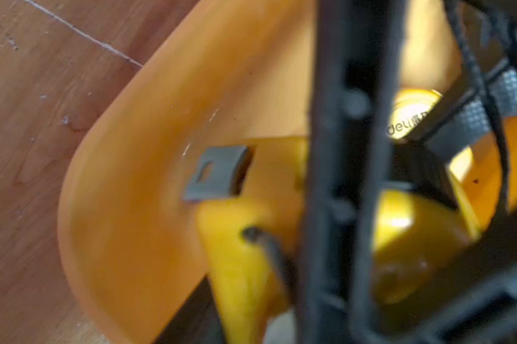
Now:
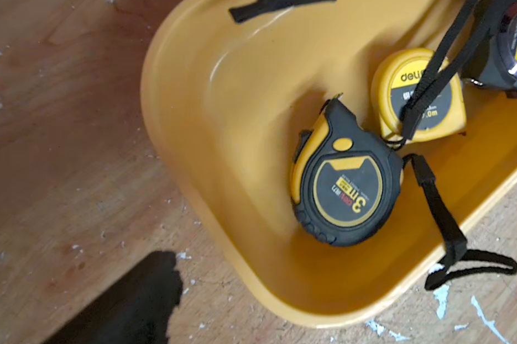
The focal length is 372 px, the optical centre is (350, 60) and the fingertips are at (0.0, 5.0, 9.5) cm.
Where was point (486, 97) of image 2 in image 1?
[506, 120]
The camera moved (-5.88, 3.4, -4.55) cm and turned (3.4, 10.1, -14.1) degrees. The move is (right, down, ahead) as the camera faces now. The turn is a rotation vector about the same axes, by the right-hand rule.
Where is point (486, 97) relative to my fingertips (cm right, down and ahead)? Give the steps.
Match in image 1: (506, 120)
Lens distortion: small
With the camera's turn undone = (506, 120) rotated by (-3.4, -10.1, 14.1) degrees = (415, 166)
Disparity in x = 415 - 486 = -71 px
Pixels from centre = 415 - 350 = 65 px
Depth = (focal length * move right - pixels from centre * move ahead) / disparity = (372 * (-5.88) - 65 * (-4.55)) / (-71) = (-2187.36 - (-295.75)) / (-71) = -1891.61 / (-71) = 26.6 cm
Right of the camera = (x - centre x) * depth / focal length = (486 - 350) * 26.6 / 372 = 9.7 cm
Down from the camera = (y - centre y) * depth / focal length = (97 - 60) * 26.6 / 372 = 2.6 cm
Offset = (right, down, depth) - fingertips = (9.7, 2.6, 26.6) - (0.0, 5.0, 9.5) = (9.7, -2.4, 17.1) cm
Is that point where the fingertips would close? no
